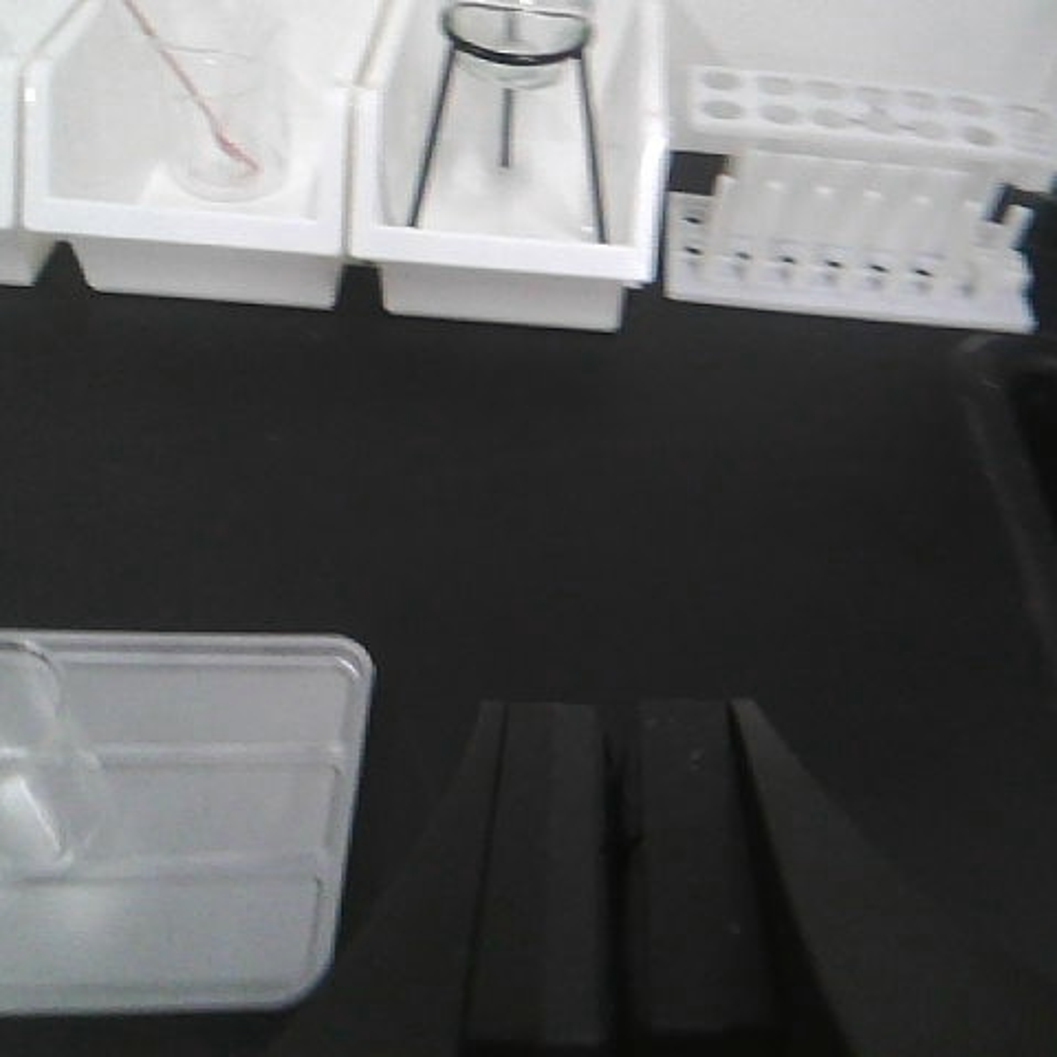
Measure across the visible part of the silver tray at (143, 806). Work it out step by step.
Real size ≈ 14.4 cm
Edges: (143, 635), (143, 1009)
Apparent size = 1009 - 635 = 374 px
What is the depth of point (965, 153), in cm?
60.7
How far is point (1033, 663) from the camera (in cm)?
48.3
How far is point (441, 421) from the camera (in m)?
0.55
